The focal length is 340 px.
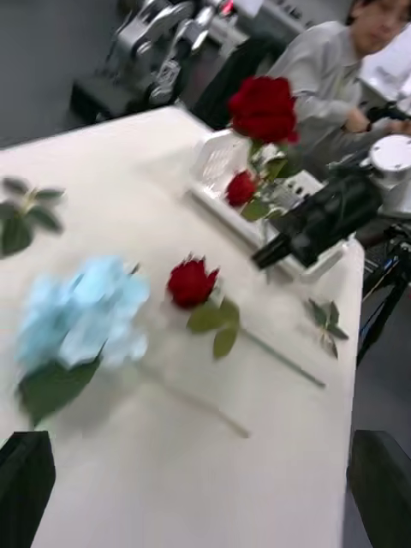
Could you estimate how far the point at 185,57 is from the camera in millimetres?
1790

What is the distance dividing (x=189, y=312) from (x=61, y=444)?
0.825 feet

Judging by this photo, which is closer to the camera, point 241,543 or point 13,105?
point 241,543

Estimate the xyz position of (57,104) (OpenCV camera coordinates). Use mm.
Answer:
(-940, -1094, 2146)

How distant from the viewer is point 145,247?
0.572 metres

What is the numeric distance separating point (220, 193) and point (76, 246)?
40.2cm

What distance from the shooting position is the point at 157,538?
12.58 inches

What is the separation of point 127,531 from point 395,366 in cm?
218.0

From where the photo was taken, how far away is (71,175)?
0.601 m

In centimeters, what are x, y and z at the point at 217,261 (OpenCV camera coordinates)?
(2.7, -2.4, 63.6)

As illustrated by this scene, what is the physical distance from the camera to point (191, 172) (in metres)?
0.708

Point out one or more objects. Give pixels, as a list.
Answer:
- seated person [343,76]

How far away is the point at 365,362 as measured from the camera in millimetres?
1952

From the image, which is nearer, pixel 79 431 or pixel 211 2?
pixel 79 431

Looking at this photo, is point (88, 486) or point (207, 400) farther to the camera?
point (207, 400)

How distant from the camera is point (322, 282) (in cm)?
76.4

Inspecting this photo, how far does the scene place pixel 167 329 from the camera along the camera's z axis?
1.585 ft

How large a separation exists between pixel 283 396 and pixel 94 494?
29.3cm
